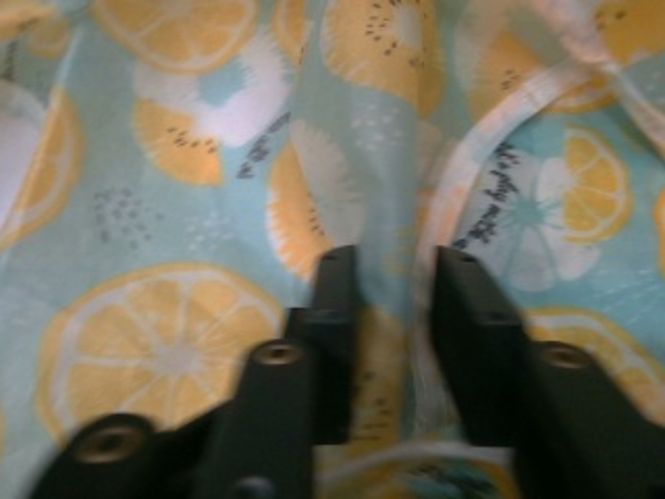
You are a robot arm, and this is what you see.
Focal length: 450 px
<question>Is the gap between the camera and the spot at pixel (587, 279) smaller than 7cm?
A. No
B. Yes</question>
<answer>A.</answer>
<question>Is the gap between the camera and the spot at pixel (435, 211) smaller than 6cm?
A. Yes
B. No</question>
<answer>B.</answer>
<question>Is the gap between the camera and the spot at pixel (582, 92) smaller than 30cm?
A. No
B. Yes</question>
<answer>B.</answer>
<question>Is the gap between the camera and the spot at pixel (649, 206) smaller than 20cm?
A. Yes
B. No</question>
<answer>A.</answer>
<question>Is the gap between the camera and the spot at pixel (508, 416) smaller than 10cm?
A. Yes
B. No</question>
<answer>A.</answer>
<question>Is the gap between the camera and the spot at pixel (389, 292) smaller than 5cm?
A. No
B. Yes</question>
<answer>A.</answer>
